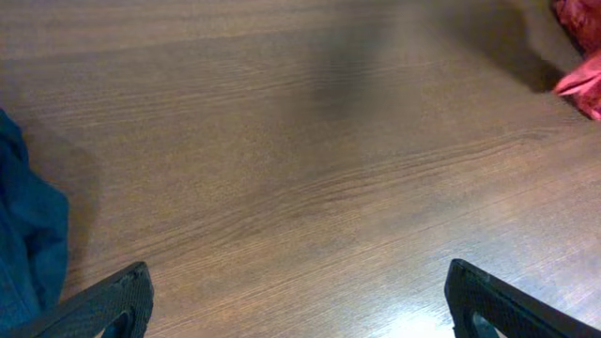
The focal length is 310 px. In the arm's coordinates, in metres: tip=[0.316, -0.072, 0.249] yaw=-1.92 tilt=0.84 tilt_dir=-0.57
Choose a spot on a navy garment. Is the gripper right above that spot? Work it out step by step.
Navy garment: pixel (34, 207)
Spot straight below the gripper: (242, 280)
Offset right in the image ≈ -0.196 m
Offset up in the image ≈ 0.059 m
Image right, in the arm's axes = (cos(yaw), sin(yaw)) = (cos(-1.92), sin(-1.92)) = (-0.342, -0.940)
Image up, in the arm's axes = (-sin(yaw), cos(yaw)) = (0.940, -0.342)
Move = offset right * image right + offset up * image up = -0.196 * (-0.342, -0.940) + 0.059 * (0.940, -0.342) = (0.122, 0.164) m
Goal = tip + move = (0.316, -0.072) + (0.122, 0.164) = (0.438, 0.092) m
Length of the move = sqrt(0.122^2 + 0.164^2) = 0.204 m
Lined up (within 0.02 m)? 0.204 >= 0.02, so no
